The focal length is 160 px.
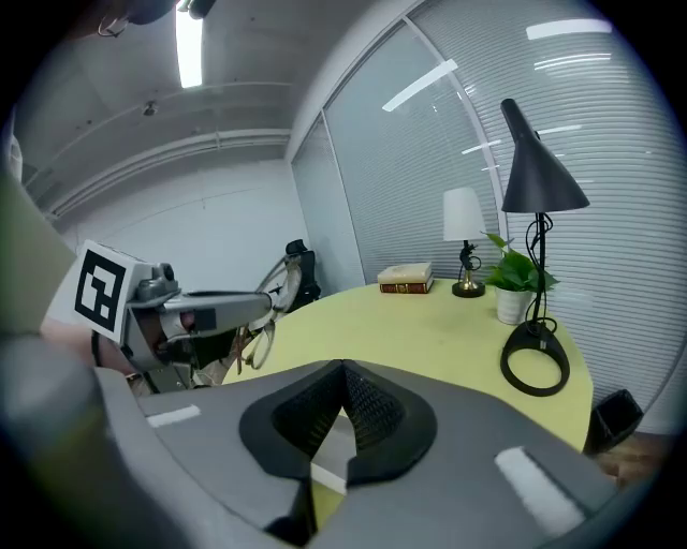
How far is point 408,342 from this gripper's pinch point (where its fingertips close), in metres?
0.340

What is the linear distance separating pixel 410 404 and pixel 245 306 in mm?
157

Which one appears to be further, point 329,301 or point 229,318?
point 329,301

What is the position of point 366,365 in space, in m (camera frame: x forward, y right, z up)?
(0.102, 0.016, -0.061)

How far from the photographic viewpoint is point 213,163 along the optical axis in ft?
5.714

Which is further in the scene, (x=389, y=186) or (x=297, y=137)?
(x=297, y=137)

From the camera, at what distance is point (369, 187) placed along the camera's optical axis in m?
1.108

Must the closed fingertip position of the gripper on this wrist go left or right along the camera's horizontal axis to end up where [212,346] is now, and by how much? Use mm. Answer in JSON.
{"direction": "left", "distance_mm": 142}

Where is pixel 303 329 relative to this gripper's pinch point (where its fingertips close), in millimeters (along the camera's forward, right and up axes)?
(470, -140, -144)

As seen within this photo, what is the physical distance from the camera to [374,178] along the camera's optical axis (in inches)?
41.18

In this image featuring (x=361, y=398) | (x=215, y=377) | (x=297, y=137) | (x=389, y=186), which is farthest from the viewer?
(x=297, y=137)

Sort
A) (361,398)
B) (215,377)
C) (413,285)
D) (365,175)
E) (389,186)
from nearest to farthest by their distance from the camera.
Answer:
(361,398) → (413,285) → (389,186) → (365,175) → (215,377)

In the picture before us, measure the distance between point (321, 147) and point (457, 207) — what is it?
62.58 inches

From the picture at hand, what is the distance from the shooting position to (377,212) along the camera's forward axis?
44.71 inches

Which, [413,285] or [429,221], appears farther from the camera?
[429,221]

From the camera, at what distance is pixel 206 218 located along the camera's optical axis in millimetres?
1804

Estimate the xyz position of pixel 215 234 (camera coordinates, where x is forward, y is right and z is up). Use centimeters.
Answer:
(187.9, -177.9, 59.7)

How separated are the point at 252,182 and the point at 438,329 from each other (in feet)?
9.144

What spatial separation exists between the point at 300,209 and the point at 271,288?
51.00 inches

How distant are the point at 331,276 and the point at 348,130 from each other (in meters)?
1.615

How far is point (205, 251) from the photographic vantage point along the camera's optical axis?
1.830 meters

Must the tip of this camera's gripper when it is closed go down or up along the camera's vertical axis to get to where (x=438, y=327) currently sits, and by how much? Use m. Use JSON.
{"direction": "down", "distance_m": 0.087}

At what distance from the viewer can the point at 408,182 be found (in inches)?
33.39

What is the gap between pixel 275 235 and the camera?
7.374 feet

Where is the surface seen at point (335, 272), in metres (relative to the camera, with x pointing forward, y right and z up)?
(1.986, -0.091, 0.050)

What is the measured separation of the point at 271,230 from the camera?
221.9cm

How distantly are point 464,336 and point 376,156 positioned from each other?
3.833 feet
